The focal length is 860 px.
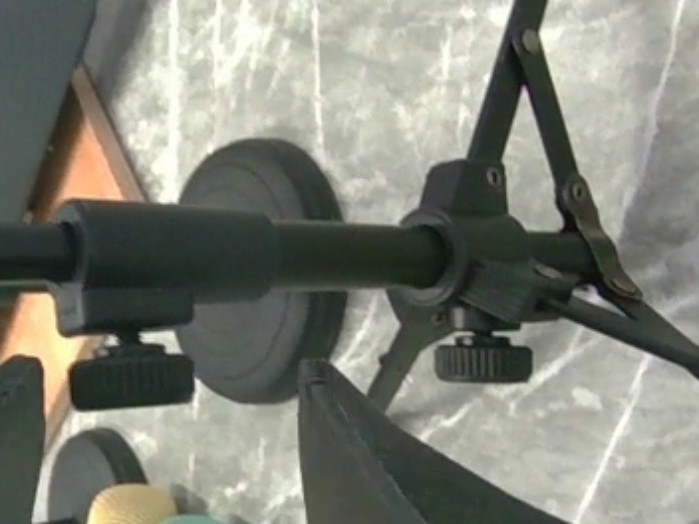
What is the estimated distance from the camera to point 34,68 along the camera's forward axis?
432 millimetres

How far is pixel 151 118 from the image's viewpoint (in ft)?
1.423

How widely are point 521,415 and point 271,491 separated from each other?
0.433 ft

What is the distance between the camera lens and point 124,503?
0.381m

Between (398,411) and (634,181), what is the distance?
111 mm

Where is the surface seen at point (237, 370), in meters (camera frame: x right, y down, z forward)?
(-0.047, 0.044, 0.348)

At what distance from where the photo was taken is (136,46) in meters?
0.447

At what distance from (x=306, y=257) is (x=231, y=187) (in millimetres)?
190

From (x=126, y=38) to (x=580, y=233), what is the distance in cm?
32.2

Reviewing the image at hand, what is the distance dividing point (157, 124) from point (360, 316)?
17.4 centimetres

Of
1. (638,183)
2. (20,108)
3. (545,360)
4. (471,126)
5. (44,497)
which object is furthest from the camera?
(44,497)

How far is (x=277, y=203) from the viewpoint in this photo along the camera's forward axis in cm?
32.8

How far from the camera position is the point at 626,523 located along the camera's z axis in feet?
0.794

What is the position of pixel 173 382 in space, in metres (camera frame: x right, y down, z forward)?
(-0.030, 0.020, 0.143)

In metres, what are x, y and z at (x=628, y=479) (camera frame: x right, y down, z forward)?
(0.072, 0.057, 0.241)

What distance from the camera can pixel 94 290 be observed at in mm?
135

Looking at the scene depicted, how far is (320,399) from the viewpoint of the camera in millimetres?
122

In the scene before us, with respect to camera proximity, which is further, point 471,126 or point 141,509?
point 141,509

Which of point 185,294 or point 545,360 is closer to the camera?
point 185,294

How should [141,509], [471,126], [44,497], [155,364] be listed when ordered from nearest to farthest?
1. [155,364]
2. [471,126]
3. [141,509]
4. [44,497]

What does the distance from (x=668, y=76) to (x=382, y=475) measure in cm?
17.5

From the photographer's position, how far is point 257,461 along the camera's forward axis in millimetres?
363

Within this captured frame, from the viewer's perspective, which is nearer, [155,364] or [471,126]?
[155,364]
